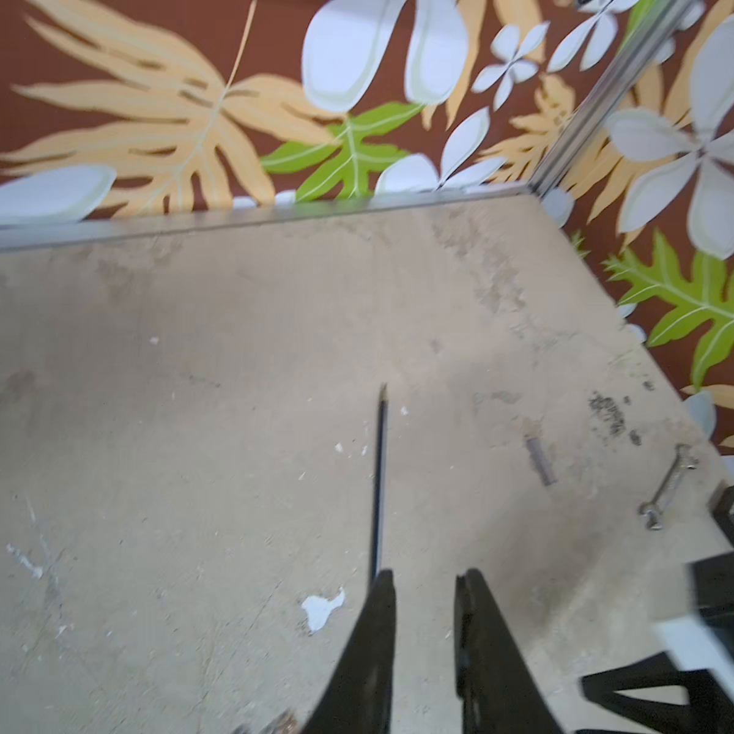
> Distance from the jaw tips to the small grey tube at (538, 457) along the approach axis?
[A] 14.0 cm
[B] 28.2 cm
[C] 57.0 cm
[B]
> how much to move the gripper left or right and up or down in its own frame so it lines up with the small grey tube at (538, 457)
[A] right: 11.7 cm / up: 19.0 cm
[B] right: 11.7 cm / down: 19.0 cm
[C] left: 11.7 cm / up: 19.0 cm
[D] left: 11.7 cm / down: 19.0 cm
[B]
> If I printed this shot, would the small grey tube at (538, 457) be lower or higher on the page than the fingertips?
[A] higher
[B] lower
[A]
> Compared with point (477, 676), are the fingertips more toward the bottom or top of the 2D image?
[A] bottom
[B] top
[B]
